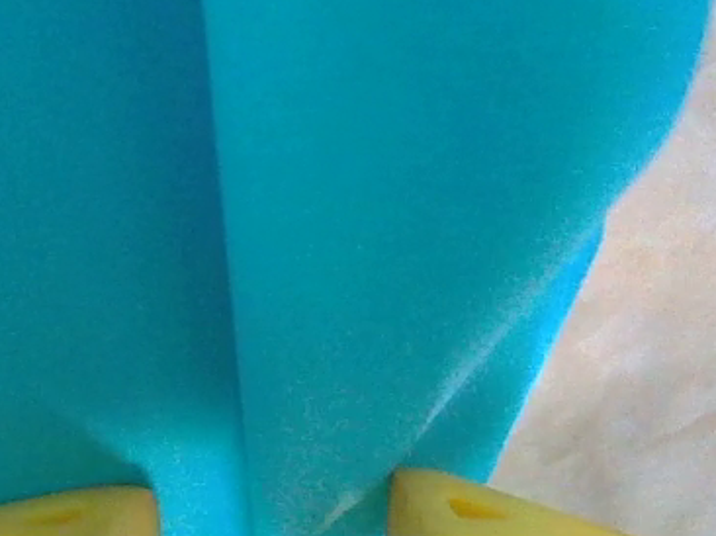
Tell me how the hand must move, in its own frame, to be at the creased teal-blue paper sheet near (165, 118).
The gripper-frame move from the fingertips to the creased teal-blue paper sheet is 0.3 inches to the left, 2.0 inches up and 0.1 inches back.
